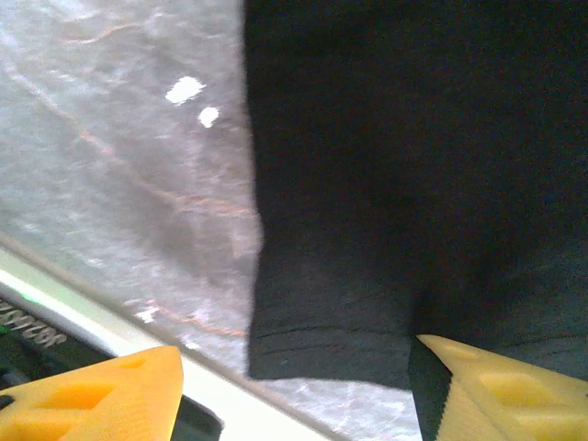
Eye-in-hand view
camera depth of point (x=419, y=107)	3 inches
camera depth of point (x=28, y=314)	5 inches
camera depth of point (x=30, y=164)	4 inches
camera depth of point (x=216, y=267)	4 inches
camera depth of point (x=20, y=140)	4 inches
